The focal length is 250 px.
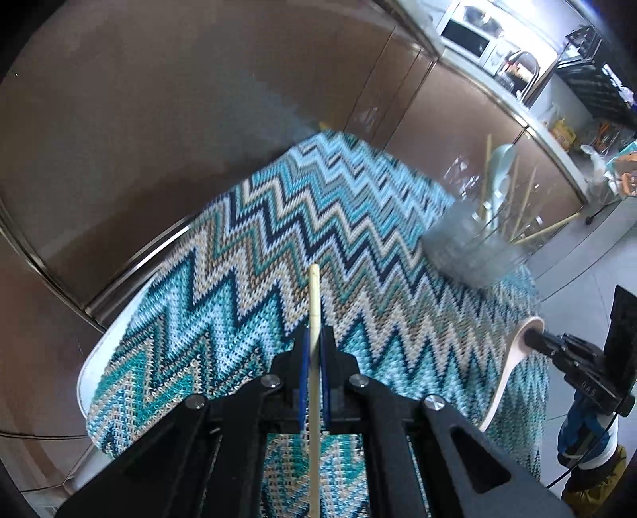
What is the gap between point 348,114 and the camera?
437 mm

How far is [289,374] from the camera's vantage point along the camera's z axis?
0.085 meters

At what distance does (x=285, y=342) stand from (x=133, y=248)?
0.615 feet

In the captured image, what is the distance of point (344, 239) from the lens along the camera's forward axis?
0.269 m

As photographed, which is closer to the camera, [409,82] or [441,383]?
[441,383]

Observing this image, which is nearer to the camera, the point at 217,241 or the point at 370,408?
the point at 370,408

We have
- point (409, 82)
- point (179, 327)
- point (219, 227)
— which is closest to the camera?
point (179, 327)

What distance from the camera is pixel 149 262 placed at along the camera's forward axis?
23.4cm

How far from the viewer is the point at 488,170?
20.4 cm

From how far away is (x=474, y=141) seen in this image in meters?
0.756

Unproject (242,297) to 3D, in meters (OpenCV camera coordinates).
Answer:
(-0.060, 0.024, 0.196)

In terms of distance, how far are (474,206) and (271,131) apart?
269 mm

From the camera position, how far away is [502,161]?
185mm

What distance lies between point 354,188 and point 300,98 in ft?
0.497

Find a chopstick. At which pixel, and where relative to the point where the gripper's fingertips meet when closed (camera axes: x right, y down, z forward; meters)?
(313, 295), offset (0.000, -0.021, -0.002)

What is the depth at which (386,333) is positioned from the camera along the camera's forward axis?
22.1 cm

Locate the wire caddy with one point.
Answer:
(474, 239)

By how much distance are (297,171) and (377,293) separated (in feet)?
0.601

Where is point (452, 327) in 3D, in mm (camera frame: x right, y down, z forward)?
(164, 70, 254)
